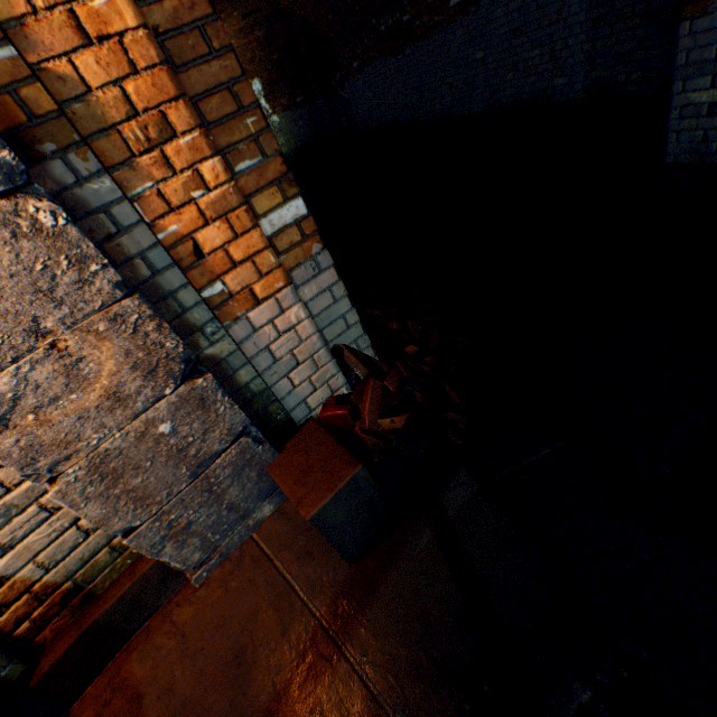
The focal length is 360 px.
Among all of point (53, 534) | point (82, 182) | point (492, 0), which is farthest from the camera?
point (492, 0)

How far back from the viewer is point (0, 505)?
131cm

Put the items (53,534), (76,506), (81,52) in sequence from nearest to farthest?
(81,52) → (76,506) → (53,534)

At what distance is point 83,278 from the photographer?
115cm

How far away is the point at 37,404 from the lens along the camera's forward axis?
1.16 metres

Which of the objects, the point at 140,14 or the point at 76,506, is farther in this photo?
the point at 76,506

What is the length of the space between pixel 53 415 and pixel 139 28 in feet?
4.13

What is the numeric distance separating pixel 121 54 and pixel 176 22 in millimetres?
305

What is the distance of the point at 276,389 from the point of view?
1.78 metres

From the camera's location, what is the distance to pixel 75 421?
124 cm

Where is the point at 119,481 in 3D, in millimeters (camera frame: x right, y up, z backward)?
(-917, -470, -1374)

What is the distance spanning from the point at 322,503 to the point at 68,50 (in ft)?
5.61

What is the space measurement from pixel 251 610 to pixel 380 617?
1.97ft

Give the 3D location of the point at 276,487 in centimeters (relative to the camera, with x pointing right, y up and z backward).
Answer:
(-43, -67, -185)

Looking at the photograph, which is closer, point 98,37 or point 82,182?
point 98,37

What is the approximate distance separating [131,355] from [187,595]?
3.97 ft

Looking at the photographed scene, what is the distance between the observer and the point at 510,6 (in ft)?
15.2

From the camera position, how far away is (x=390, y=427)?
84.5 inches

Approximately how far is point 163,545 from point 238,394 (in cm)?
71

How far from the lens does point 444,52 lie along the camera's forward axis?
6172 mm

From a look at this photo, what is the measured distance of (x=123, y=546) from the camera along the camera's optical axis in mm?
1632

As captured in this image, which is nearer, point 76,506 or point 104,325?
point 104,325

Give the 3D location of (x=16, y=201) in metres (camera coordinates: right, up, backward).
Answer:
(-0.97, 0.45, -1.02)
